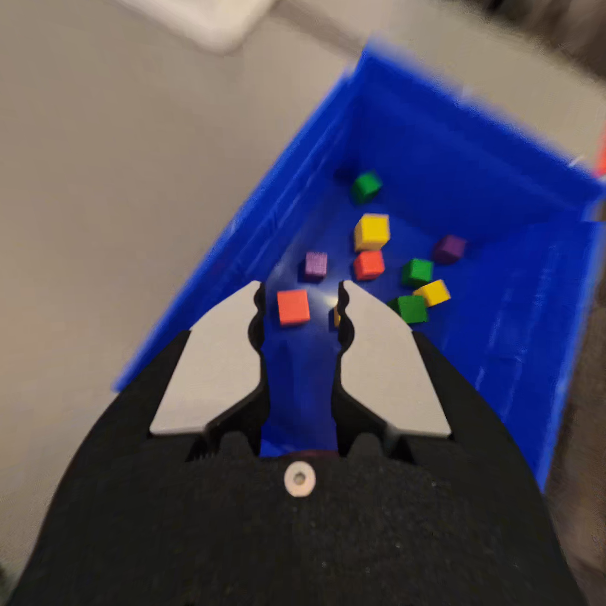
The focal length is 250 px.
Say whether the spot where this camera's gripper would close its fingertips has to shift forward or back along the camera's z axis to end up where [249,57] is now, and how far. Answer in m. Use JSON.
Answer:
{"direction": "forward", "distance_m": 0.155}

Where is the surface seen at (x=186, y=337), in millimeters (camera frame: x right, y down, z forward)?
(-40, 12, 89)

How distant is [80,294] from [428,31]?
1.736ft

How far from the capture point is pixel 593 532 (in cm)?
92.6

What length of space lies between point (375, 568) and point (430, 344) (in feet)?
0.210

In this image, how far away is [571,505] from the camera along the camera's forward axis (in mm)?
938

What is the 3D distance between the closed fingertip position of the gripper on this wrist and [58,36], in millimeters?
401

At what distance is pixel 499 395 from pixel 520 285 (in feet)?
0.313

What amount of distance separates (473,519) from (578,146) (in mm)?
508

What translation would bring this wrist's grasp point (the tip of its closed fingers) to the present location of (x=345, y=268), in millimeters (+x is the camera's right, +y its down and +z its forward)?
(44, -25, 114)

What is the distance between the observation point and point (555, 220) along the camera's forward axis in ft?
0.697

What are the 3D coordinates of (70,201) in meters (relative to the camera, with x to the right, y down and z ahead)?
(-0.219, -0.095, 0.239)

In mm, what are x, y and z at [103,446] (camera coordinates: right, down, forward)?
(-45, 33, 58)

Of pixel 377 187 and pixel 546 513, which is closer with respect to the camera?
pixel 546 513

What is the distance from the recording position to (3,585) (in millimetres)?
173

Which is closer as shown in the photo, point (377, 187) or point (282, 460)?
point (282, 460)

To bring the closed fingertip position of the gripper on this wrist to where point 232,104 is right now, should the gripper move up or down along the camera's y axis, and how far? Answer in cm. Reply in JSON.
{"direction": "up", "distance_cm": 21.1}

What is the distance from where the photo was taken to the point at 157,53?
284mm

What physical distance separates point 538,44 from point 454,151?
222.4 cm

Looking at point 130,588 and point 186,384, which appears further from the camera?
point 186,384

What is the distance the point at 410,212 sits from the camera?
281 mm

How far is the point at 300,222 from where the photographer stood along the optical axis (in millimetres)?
250

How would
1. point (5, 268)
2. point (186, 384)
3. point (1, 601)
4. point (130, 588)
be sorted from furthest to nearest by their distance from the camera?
point (5, 268) > point (1, 601) > point (186, 384) > point (130, 588)

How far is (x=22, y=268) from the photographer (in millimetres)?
222

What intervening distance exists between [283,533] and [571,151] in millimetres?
516

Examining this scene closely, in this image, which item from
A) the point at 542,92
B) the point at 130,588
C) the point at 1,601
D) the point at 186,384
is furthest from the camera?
the point at 542,92

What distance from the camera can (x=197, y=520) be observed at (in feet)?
0.143
